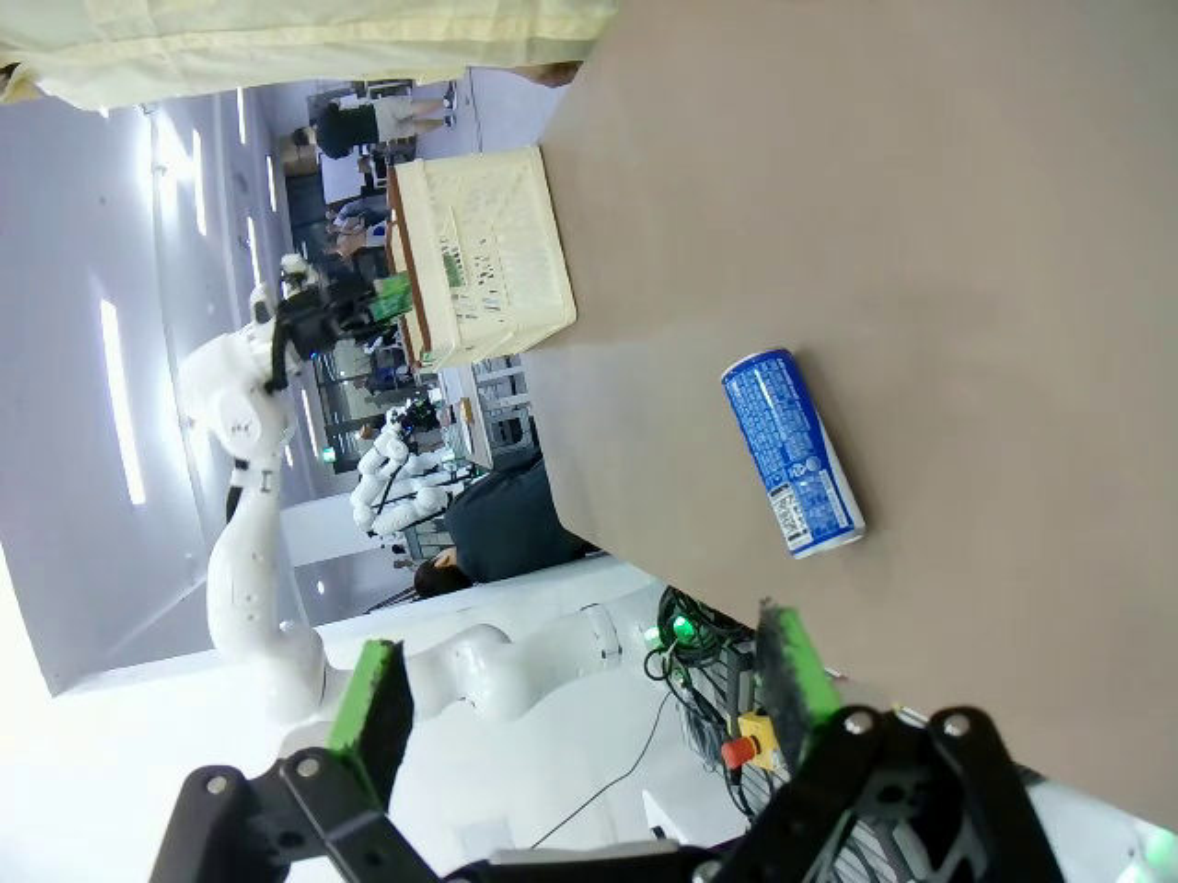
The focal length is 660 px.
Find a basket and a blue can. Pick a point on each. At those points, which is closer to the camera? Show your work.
Basket: at (481, 221), depth ≈ 81.4 cm
Blue can: at (812, 497), depth ≈ 39.2 cm
Compare the depths: 39.2 < 81.4
Answer: blue can
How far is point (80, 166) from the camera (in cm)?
240.5
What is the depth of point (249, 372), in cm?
81.2
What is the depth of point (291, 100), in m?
5.103
